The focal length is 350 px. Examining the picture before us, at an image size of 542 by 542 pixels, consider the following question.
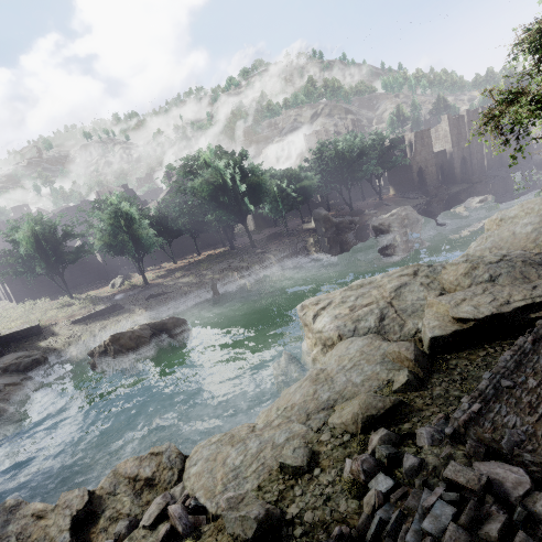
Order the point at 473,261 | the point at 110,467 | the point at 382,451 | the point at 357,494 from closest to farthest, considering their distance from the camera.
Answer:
the point at 357,494, the point at 382,451, the point at 110,467, the point at 473,261

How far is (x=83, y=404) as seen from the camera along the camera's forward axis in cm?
1865

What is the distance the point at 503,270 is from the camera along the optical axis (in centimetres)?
1341

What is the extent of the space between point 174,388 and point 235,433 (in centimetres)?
904

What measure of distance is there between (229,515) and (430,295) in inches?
417

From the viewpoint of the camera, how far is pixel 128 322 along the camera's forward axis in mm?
28041

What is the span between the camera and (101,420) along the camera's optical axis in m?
16.5

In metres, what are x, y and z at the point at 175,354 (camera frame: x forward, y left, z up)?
(22.52, 6.04, -5.31)

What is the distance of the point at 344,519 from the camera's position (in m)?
5.99

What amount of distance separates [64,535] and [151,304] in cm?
2303

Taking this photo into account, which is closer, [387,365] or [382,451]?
[382,451]

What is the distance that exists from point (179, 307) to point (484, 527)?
27.1 metres

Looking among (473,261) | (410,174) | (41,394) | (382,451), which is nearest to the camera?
(382,451)

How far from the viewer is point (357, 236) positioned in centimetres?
4540

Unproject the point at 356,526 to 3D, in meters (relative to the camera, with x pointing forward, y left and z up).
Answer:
(5.79, -1.43, -4.27)

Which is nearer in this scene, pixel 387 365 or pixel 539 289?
pixel 387 365

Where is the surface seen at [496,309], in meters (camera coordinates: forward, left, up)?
(10.73, -7.00, -1.19)

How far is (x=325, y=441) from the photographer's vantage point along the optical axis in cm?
818

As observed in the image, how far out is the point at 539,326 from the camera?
29.6 ft

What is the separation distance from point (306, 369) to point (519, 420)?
9785 millimetres

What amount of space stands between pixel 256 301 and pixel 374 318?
1581cm

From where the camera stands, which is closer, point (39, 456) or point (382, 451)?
point (382, 451)

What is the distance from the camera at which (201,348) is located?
22.4 meters
